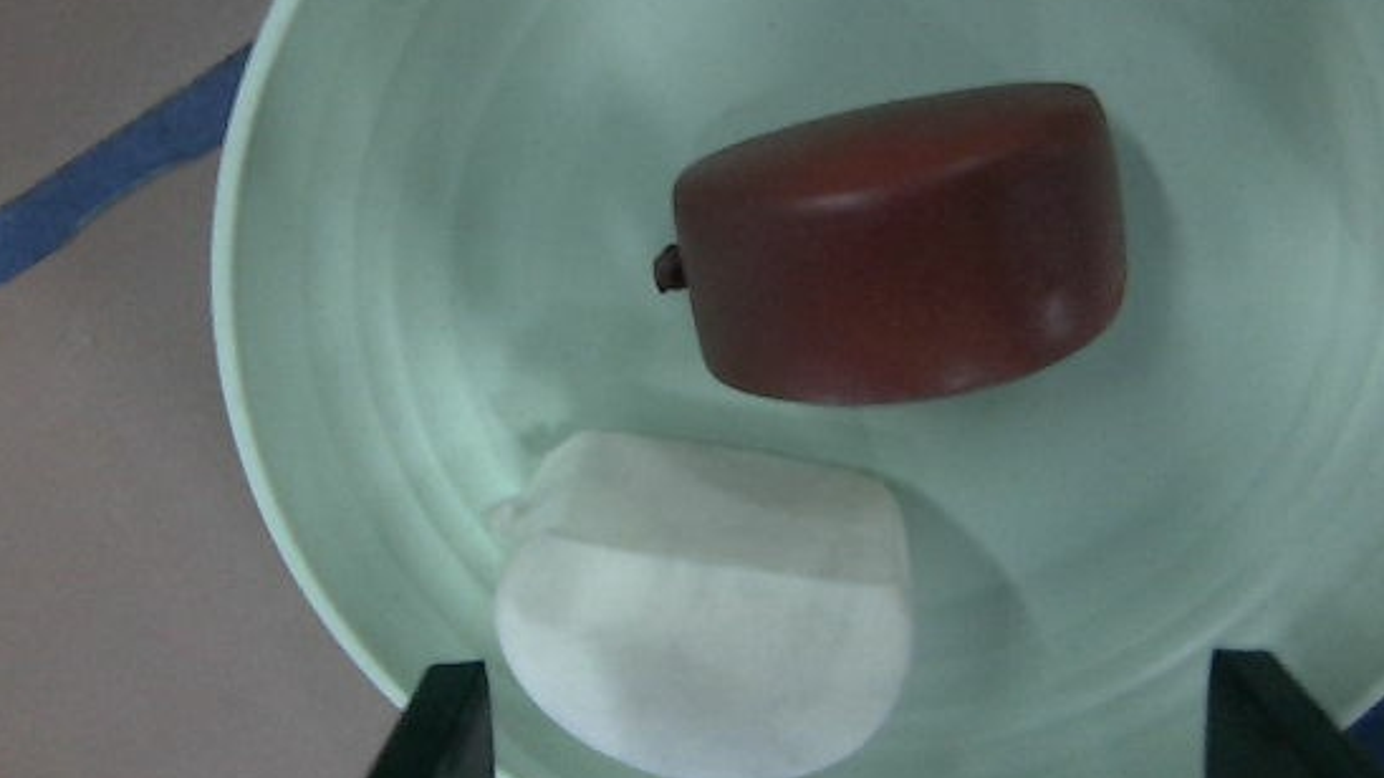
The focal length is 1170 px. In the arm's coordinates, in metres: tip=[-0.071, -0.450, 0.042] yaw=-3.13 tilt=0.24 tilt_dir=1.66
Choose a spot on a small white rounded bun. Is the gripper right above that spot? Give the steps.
Small white rounded bun: pixel (705, 610)
Going straight down, the gripper lands at: (834, 649)
Offset right in the picture ≈ -0.018 m
Offset up in the picture ≈ 0.005 m
Picture right, in the arm's axes = (cos(yaw), sin(yaw)) = (cos(-3.13), sin(-3.13)) = (-1.000, -0.012)
Picture up, in the arm's axes = (-sin(yaw), cos(yaw)) = (0.012, -1.000)
Move = offset right × picture right + offset up × picture up = -0.018 × (-1.000, -0.012) + 0.005 × (0.012, -1.000) = (0.018, -0.005) m
New position = tip + move = (-0.071, -0.450) + (0.018, -0.005) = (-0.053, -0.455) m
Length of the move = √(0.018² + (-0.005)²) = 0.019 m
Lined up (within 0.02 m)? 0.019 < 0.02, so yes
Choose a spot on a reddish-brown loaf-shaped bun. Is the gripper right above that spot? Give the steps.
Reddish-brown loaf-shaped bun: pixel (905, 241)
Going straight down, the gripper lands at: (834, 649)
Offset right in the picture ≈ 0.008 m
Offset up in the picture ≈ 0.063 m
Picture right, in the arm's axes = (cos(yaw), sin(yaw)) = (cos(-3.13), sin(-3.13)) = (-1.000, -0.012)
Picture up, in the arm's axes = (-sin(yaw), cos(yaw)) = (0.012, -1.000)
Move = offset right × picture right + offset up × picture up = 0.008 × (-1.000, -0.012) + 0.063 × (0.012, -1.000) = (-0.007, -0.063) m
New position = tip + move = (-0.071, -0.450) + (-0.007, -0.063) = (-0.078, -0.513) m
Length of the move = √((-0.007)² + (-0.063)²) = 0.063 m
Lined up (within 0.02 m)? 0.063 ≥ 0.02, so no
